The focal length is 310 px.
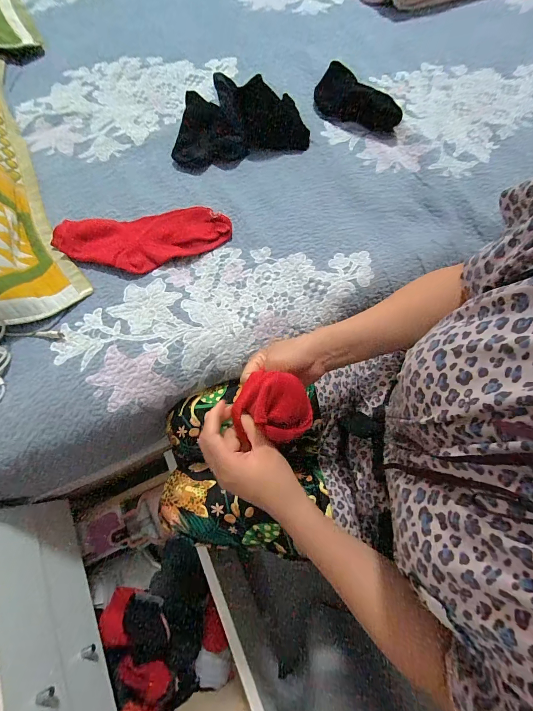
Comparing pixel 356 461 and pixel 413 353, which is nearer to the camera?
pixel 413 353

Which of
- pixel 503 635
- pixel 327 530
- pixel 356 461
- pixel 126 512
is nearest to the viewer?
pixel 503 635

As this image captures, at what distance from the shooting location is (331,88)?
515 mm

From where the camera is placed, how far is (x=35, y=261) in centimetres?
45.3

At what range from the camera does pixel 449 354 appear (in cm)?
21.9

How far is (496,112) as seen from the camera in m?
0.518

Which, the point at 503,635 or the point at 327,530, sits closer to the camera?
the point at 503,635

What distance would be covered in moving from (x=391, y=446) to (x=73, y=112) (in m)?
0.740

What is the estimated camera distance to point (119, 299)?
1.438 ft

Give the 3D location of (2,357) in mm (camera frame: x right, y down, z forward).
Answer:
(-338, 2, 398)

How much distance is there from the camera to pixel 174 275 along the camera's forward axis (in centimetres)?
45.7

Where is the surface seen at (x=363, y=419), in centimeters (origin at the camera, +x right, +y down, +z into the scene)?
(12.7, 8.3, 40.8)

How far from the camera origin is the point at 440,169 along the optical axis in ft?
1.597

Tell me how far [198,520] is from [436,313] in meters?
0.394

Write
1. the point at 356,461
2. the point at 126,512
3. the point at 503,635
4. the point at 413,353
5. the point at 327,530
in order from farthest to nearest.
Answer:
the point at 126,512, the point at 356,461, the point at 327,530, the point at 413,353, the point at 503,635

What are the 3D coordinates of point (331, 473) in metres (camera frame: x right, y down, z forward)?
(0.095, 0.172, 0.452)

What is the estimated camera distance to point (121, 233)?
46.5cm

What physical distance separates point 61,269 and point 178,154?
26.5cm

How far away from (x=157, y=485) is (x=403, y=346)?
546 millimetres

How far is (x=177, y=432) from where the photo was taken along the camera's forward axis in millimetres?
431

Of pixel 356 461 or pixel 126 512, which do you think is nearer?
pixel 356 461

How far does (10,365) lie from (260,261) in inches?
14.24

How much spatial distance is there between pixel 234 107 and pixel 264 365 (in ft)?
1.415
